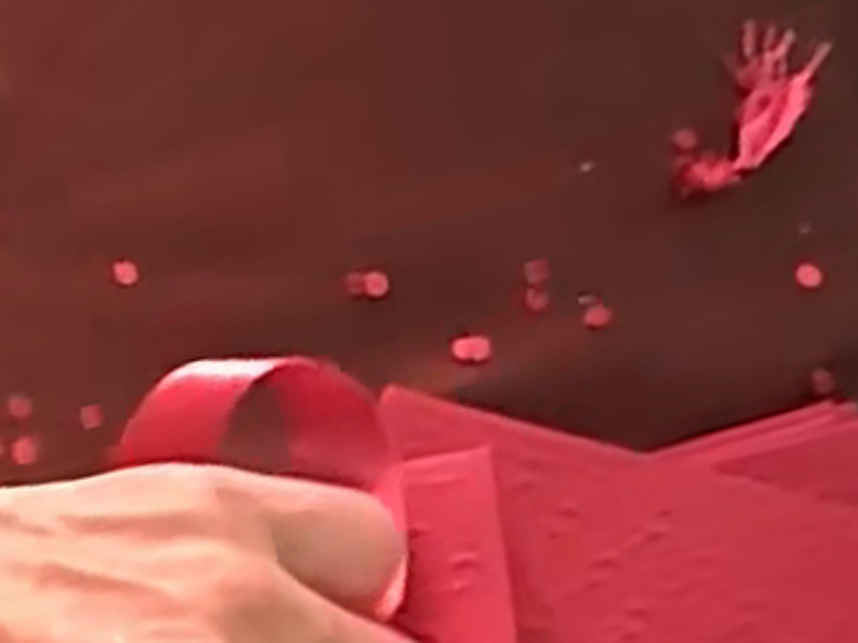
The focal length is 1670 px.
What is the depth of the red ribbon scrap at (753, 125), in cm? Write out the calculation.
Opposite edges: (793, 28), (685, 201)
Real size ~ 4.5 cm
Apparent size = sqrt((793 - 685)**2 + (201 - 28)**2) = 204 px
Distance from the camera = focal length * real size / apparent size = 1670 * 4.5 / 204 = 36.8 cm
